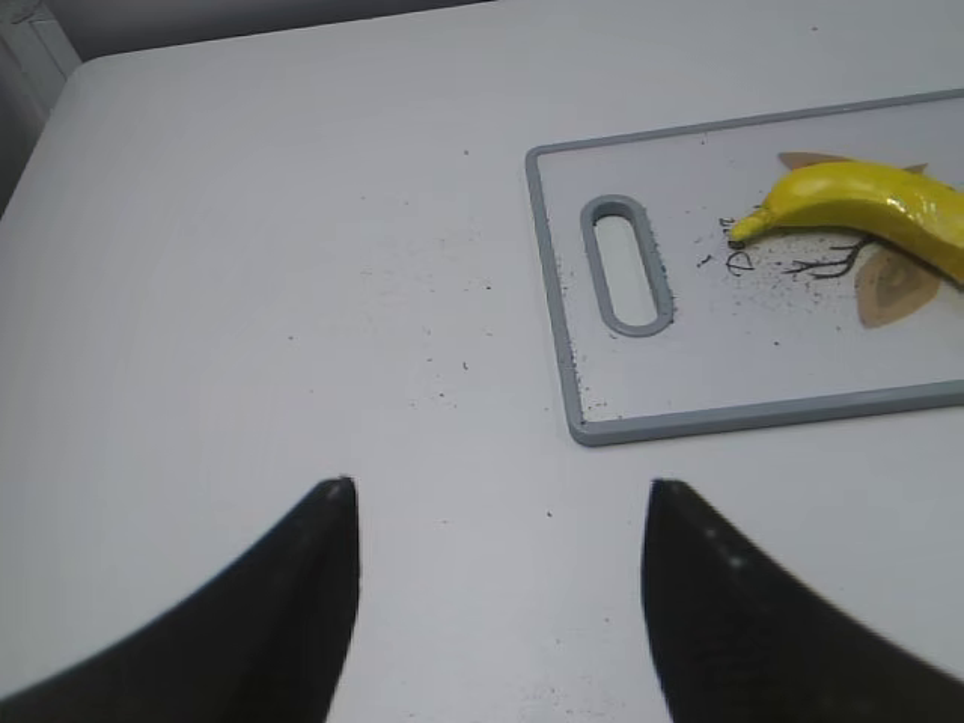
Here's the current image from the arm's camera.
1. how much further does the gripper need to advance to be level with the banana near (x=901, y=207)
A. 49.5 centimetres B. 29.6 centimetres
B.
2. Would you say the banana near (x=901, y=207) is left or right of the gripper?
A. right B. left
A.
